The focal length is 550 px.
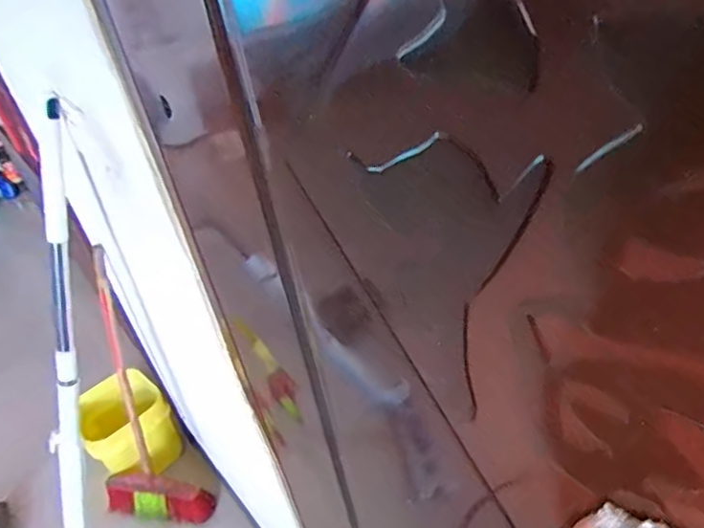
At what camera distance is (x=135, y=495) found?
5.672 ft

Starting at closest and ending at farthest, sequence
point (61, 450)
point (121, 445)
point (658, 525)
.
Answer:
point (658, 525) → point (61, 450) → point (121, 445)

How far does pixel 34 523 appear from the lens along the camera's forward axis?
1.764 metres

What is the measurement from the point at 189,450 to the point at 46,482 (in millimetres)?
498

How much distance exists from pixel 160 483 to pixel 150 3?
154.4cm

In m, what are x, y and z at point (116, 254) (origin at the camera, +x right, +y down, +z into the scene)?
(-0.563, -0.022, 1.377)

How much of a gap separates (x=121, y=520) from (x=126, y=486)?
3.99 inches

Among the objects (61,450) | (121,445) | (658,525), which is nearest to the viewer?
(658,525)

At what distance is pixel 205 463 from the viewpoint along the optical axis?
1.766 meters

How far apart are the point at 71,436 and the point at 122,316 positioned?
0.583 meters

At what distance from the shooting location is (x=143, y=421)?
1.716 metres

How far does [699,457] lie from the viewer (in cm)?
18.9

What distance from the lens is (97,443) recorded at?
1.668 meters

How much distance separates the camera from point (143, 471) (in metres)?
1.743

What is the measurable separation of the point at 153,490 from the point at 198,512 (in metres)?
0.152

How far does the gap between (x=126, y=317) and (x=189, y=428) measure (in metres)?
0.416

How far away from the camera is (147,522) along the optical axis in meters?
1.722

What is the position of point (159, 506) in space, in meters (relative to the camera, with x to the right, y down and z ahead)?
(-0.583, 0.738, 1.733)

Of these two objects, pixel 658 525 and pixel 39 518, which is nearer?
pixel 658 525

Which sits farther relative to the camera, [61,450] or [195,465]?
[195,465]

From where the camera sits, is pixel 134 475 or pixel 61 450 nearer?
pixel 61 450

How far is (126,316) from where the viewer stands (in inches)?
62.88

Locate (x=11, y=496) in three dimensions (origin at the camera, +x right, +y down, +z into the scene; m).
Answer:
(-1.050, 0.723, 1.803)
